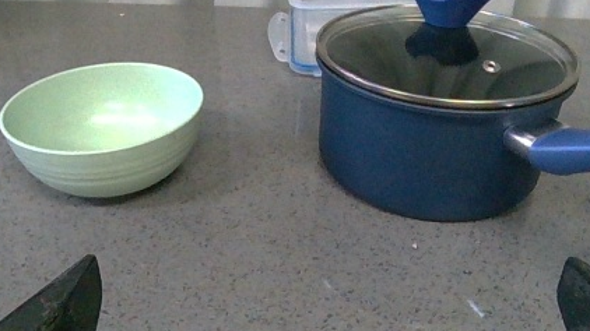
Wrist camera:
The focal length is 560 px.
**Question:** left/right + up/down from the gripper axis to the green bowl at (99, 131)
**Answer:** Left: 14 centimetres, down: 14 centimetres.

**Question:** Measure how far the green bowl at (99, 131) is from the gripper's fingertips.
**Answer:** 36 centimetres.

